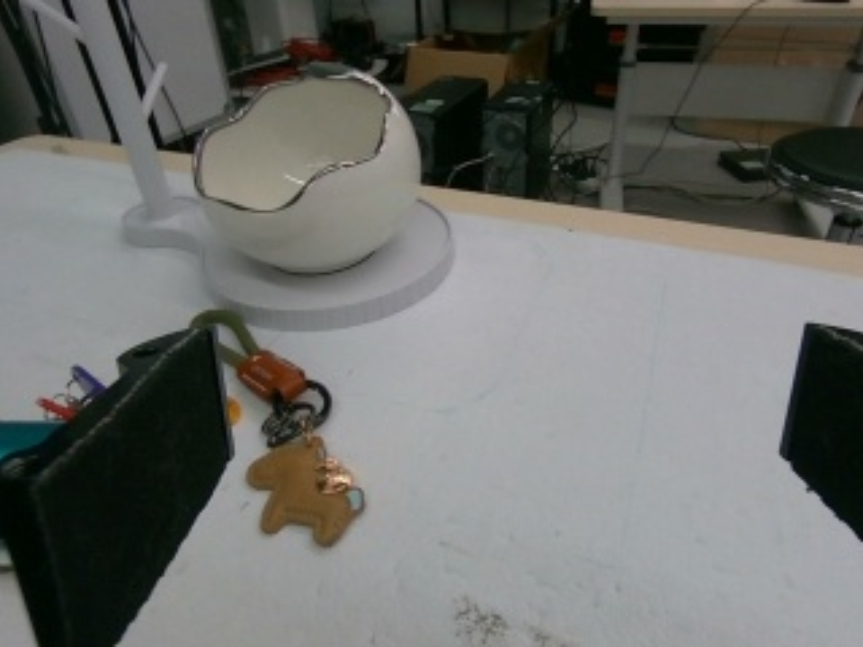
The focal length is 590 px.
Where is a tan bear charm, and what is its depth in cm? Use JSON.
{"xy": [316, 497], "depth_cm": 24.0}
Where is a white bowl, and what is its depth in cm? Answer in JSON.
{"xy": [324, 208], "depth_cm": 30.7}
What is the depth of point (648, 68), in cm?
167.2
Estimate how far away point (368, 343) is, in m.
0.326
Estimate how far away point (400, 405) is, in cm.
28.6
